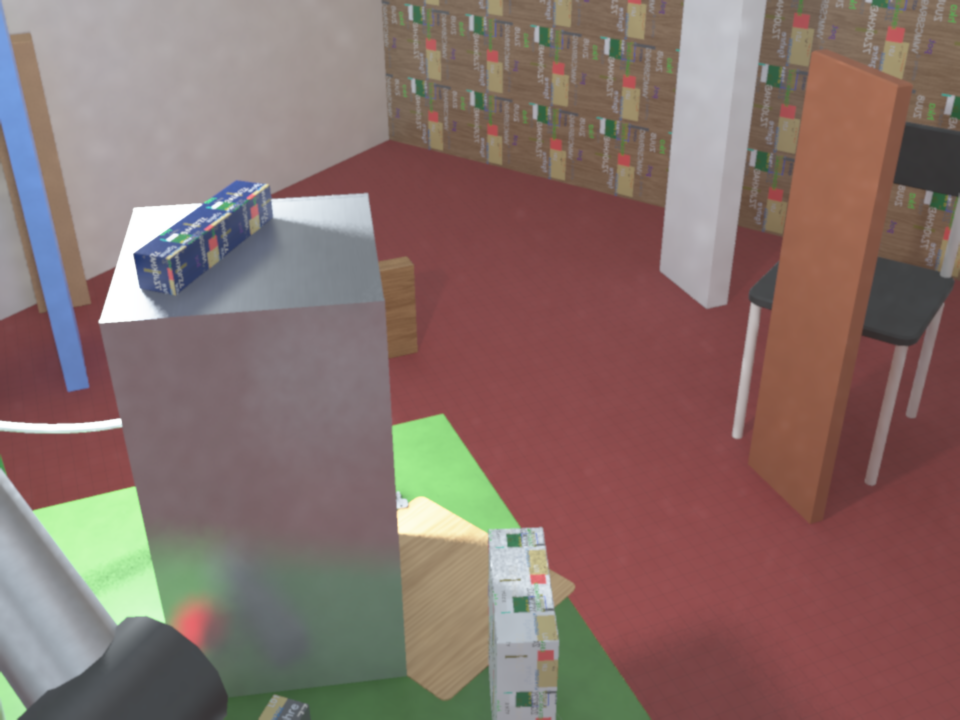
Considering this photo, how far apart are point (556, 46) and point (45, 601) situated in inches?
160.92

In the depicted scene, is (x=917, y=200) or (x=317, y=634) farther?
(x=917, y=200)

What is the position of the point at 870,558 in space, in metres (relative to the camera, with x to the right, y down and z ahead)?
(0.955, 0.486, 2.630)

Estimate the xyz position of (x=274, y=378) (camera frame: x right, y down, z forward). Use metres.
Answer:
(-0.197, 0.018, 1.028)

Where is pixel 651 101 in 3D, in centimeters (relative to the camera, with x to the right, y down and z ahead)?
(68.0, -102.6, 426.6)

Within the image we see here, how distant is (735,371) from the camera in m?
3.36

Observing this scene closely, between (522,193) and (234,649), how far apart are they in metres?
3.56

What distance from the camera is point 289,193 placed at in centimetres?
459.6

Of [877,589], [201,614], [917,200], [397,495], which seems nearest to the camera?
[201,614]

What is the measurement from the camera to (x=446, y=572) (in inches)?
55.70

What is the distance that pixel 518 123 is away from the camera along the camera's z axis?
467.9 cm

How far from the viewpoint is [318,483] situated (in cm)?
110.1

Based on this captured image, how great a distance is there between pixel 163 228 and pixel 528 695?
61.5 cm

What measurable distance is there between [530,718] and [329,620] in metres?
0.26

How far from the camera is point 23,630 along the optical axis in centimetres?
60.2

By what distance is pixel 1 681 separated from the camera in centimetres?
126.5

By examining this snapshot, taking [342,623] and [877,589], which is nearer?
[342,623]

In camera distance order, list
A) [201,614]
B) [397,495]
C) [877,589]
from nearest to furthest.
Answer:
[201,614]
[397,495]
[877,589]

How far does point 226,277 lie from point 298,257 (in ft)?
0.25

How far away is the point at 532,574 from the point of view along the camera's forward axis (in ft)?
3.64

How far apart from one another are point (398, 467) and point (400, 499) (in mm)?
83

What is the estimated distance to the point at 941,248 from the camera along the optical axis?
386.2cm

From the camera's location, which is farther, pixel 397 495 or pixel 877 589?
pixel 877 589
